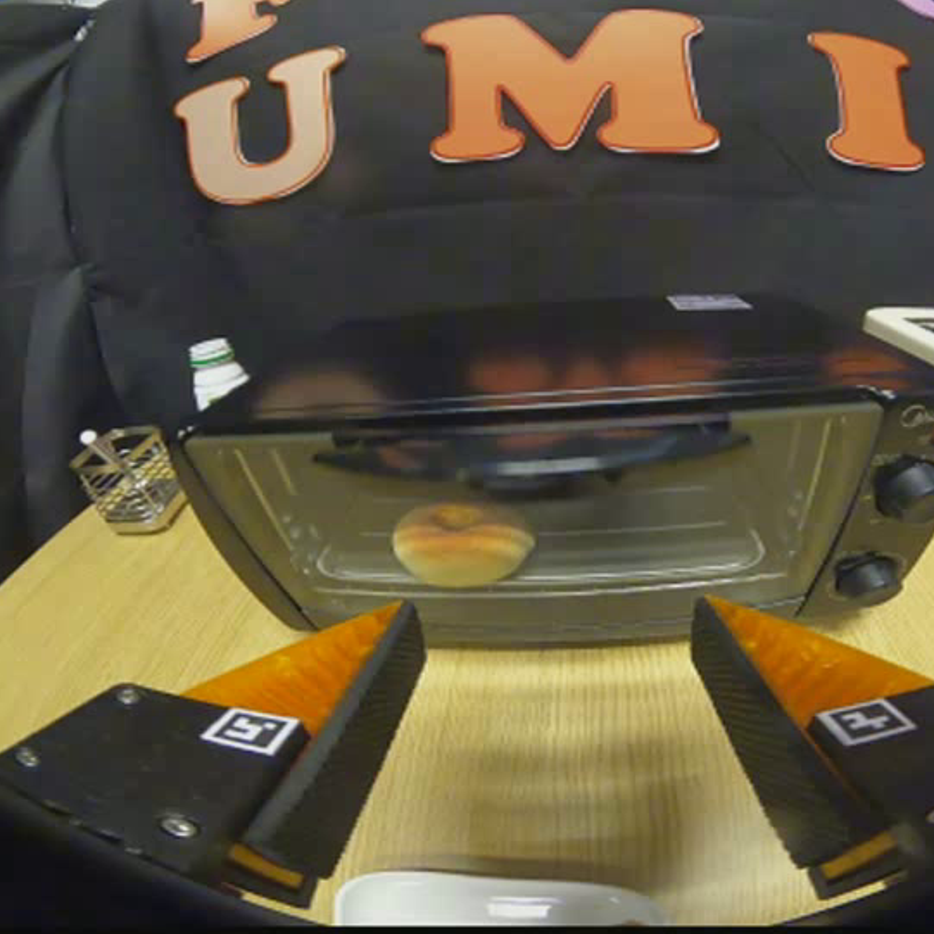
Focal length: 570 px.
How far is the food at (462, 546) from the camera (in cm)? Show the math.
True size ≈ 6.9 cm
Endpoints: (392, 546), (534, 546)
Size in pixels = 534 − 392 = 142 px
Distance = focal length × true size ÷ size in pixels = 570 × 6.9 ÷ 142 = 27.7 cm
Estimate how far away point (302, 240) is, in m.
0.657
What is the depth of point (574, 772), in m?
0.231
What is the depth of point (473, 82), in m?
0.540
